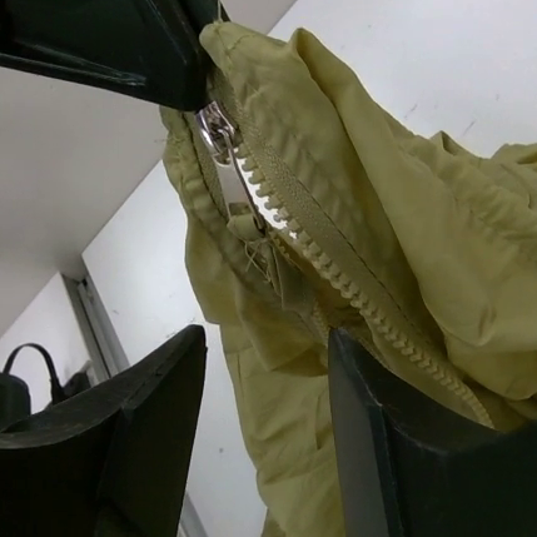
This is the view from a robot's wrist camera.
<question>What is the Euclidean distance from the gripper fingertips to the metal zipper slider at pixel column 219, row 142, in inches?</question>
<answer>2.4 inches.</answer>
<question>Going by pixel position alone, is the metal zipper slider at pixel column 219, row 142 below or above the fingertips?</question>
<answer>Above.</answer>
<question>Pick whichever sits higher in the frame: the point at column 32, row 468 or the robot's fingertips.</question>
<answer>The robot's fingertips.</answer>
